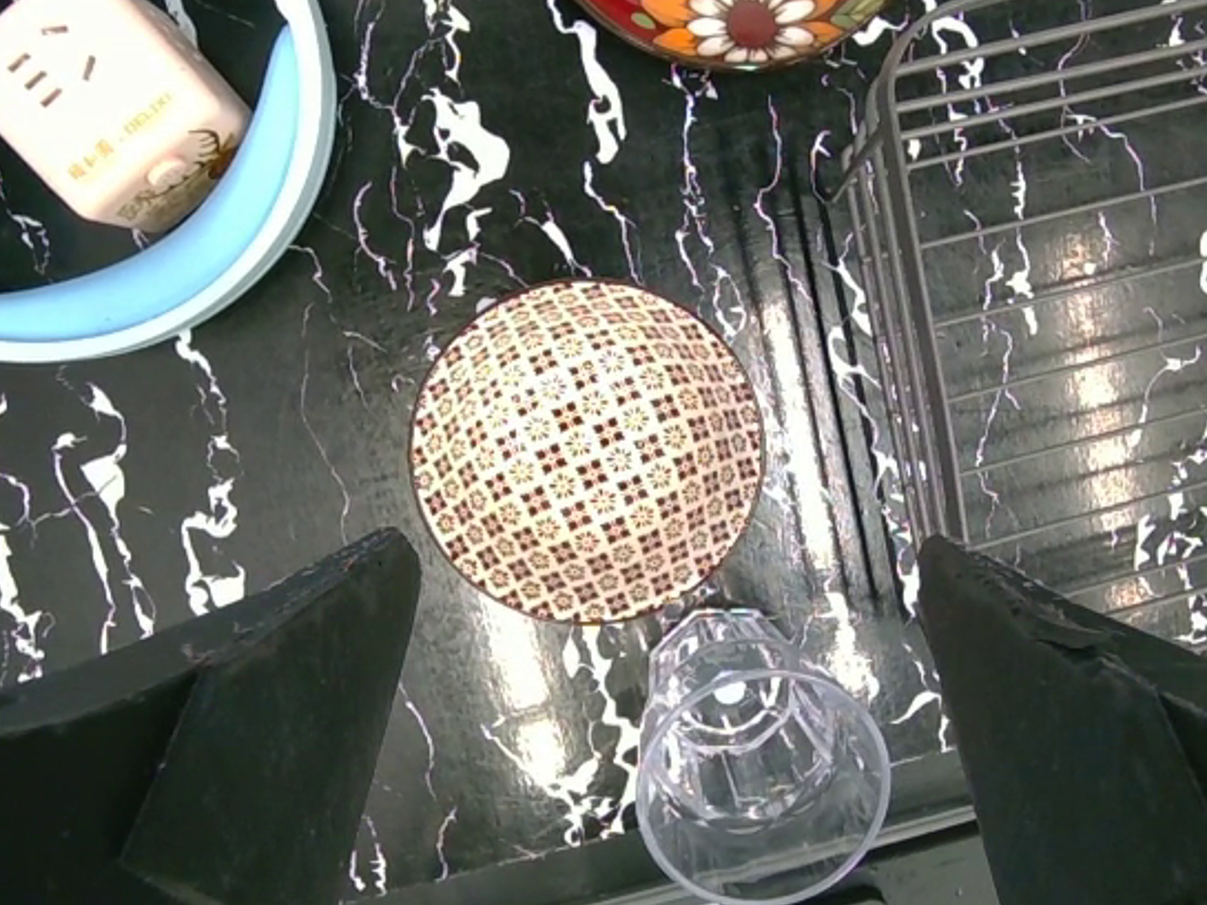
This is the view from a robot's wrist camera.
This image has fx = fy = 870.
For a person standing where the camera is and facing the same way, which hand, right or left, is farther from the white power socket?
Right.

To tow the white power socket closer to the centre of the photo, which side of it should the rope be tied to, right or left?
Right.

